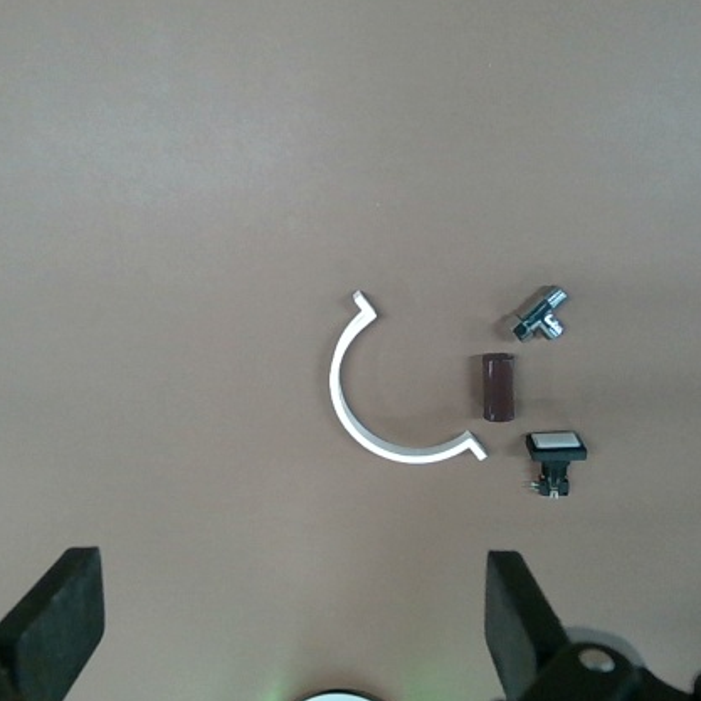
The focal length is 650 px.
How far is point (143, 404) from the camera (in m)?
0.667
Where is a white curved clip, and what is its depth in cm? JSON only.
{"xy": [466, 442], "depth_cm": 62.7}
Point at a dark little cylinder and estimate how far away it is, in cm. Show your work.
Location: (500, 409)
Opposite edges: (498, 353), (498, 421)
Apparent span = 421 - 353 = 68 px
Real span ≈ 6.4 cm
Depth = focal length · real span / apparent span = 650 · 6.4 / 68 = 61.2 cm
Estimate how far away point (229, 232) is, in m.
0.624
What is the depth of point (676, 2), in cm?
55.3
